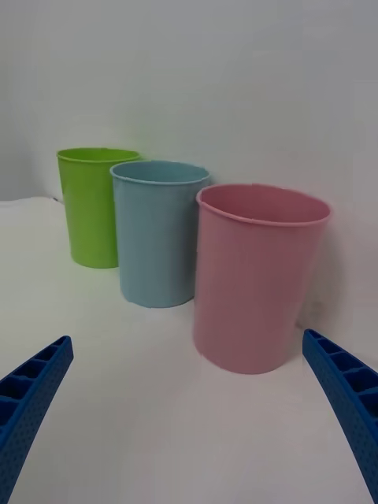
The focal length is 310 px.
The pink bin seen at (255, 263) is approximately 13.6 cm in width.
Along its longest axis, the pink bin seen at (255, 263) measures 26.1 cm.
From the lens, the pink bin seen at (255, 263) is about 33.7 cm away.
